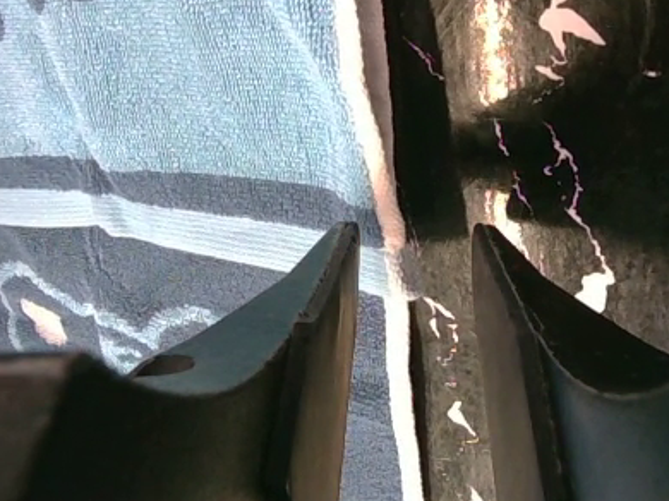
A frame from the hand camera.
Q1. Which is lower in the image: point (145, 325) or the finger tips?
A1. In the image, point (145, 325) appears lower than the finger tips.

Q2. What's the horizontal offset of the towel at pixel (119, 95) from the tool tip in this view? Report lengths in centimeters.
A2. Just about 8.5 cm to the left.

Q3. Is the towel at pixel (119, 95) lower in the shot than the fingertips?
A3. No.

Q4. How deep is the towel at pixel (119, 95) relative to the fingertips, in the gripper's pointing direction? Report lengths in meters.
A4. Looks like 0.056 m.

